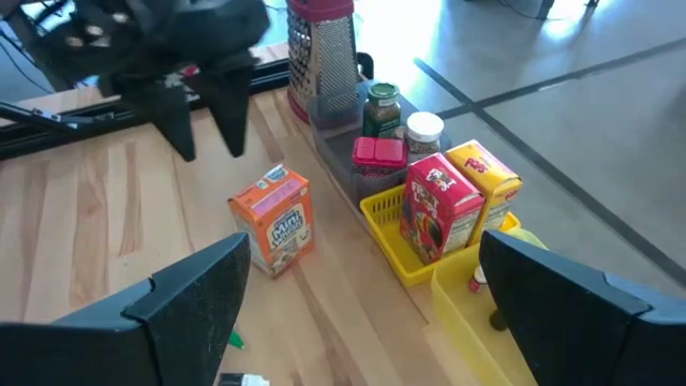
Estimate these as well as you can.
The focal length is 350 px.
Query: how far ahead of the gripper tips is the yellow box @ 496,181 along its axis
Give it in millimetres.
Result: about 224 mm
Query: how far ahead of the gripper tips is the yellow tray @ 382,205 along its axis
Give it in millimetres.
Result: about 302 mm
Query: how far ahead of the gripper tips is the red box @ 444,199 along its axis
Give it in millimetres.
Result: about 213 mm
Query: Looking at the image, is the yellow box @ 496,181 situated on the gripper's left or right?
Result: right
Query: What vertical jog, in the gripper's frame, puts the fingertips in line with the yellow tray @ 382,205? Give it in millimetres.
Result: 112 mm down
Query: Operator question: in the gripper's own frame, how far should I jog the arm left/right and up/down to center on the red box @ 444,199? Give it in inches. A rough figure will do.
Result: 3 in to the right; 3 in down
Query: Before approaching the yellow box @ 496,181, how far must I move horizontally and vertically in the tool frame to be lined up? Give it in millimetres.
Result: 141 mm to the right; 55 mm down
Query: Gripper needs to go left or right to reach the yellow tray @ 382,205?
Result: right
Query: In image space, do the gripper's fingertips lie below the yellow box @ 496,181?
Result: yes
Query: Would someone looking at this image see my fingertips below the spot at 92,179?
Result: yes
